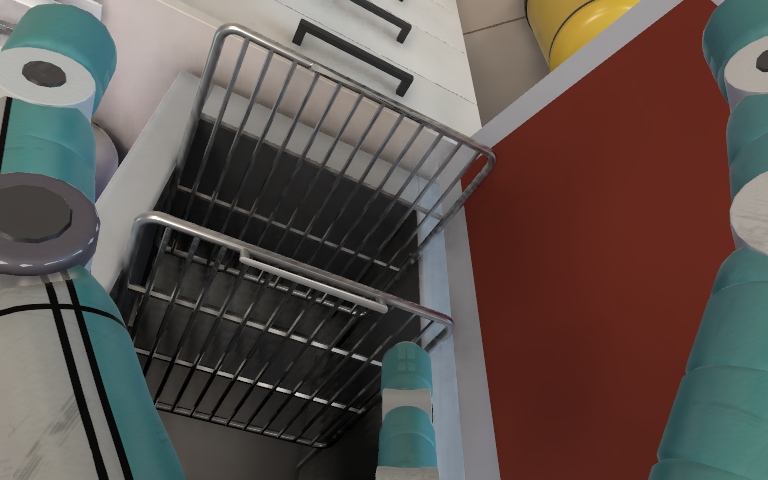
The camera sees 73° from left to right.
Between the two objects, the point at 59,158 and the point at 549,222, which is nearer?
the point at 59,158

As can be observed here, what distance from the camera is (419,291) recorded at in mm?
489

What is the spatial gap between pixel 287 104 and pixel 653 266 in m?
0.401

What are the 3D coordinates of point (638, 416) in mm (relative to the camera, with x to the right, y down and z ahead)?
(136, 95, 280)

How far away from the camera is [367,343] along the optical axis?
0.561 m

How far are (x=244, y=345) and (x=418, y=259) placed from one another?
297mm

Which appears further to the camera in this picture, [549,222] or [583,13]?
[583,13]

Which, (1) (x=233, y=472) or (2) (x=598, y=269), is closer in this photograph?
(2) (x=598, y=269)

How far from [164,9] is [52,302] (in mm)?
528

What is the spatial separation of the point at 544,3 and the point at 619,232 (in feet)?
2.858

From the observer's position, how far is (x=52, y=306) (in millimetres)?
56

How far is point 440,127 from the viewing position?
414mm

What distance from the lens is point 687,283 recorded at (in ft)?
0.976

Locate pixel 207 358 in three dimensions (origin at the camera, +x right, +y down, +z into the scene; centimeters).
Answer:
(-21.9, 14.7, 64.7)

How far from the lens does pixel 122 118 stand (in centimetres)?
58.4

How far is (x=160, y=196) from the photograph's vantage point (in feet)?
1.377

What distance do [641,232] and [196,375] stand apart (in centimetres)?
51.4

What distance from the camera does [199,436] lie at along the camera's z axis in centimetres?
58.4

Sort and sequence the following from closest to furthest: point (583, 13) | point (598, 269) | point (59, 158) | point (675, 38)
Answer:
point (59, 158) → point (598, 269) → point (675, 38) → point (583, 13)

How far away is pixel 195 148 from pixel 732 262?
0.525 meters

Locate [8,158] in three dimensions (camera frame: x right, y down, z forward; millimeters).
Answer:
(-48, -10, 67)

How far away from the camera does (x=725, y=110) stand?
1.110ft

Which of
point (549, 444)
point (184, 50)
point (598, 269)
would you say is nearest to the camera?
point (549, 444)
